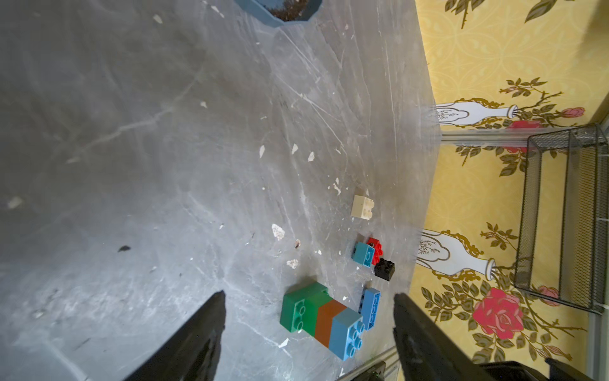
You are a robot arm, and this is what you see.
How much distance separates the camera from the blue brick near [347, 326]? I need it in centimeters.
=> ~21.1 centimeters
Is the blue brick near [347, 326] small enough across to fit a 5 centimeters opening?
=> yes
